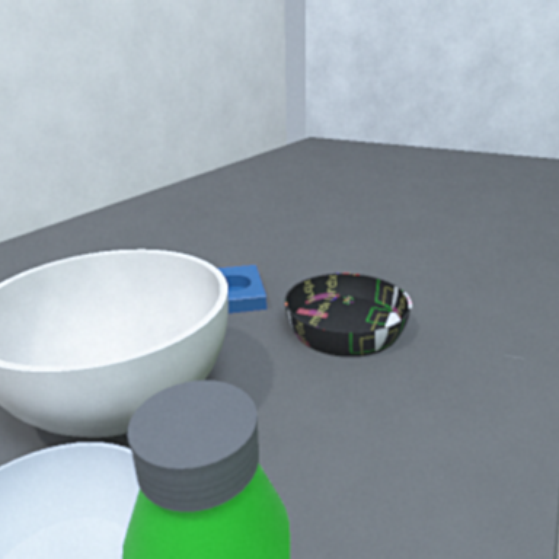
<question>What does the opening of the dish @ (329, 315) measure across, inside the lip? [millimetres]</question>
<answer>96</answer>
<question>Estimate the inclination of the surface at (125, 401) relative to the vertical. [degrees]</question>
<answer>13</answer>
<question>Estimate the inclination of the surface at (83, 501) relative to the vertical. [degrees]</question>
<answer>38</answer>
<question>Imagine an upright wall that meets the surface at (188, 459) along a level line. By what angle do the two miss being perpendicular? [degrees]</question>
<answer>0</answer>
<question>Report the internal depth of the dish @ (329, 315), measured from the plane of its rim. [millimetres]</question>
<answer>20</answer>
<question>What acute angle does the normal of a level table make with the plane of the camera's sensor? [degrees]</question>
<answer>26</answer>
